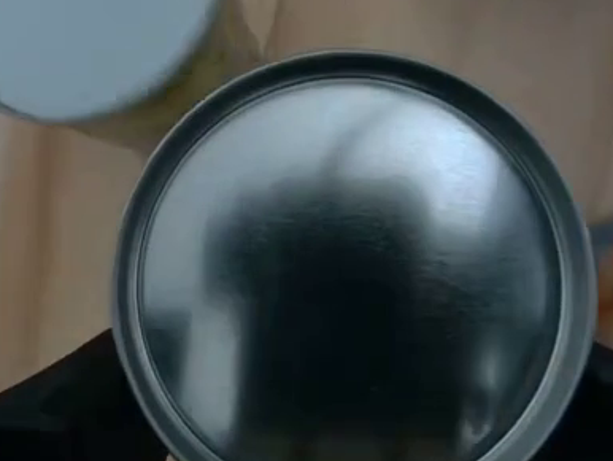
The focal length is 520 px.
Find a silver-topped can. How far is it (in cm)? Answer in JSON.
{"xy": [351, 272], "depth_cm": 7.2}
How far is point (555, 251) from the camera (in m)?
0.070
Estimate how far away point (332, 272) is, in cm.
7.2
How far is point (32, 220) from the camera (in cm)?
20.4
